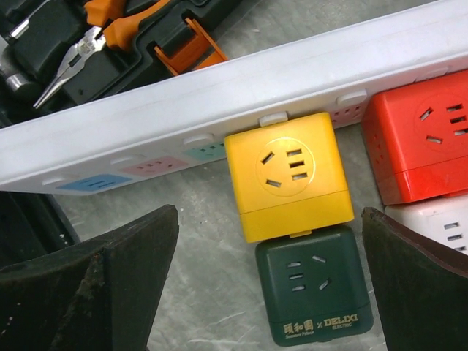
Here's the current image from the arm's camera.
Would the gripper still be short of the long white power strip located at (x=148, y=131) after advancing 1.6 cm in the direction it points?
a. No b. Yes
b
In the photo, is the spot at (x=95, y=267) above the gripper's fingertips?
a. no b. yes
a
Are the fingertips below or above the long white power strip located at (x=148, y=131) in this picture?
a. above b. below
b
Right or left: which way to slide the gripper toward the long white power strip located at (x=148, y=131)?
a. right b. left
b
